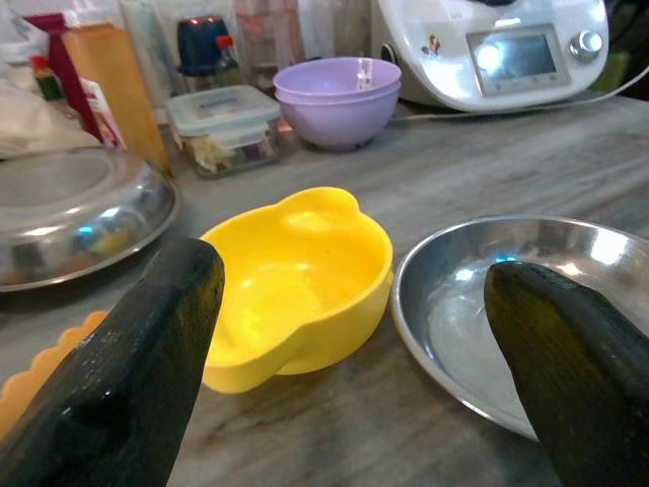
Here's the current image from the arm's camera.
Relative to the camera, the yellow bowl at (295, 284) sits at a depth of 26.2 cm.
The distance from the camera to pixel (384, 400) is 20.8 cm.
Between pixel (242, 238) and pixel (348, 388), the greater distance from the camera belongs to pixel (242, 238).
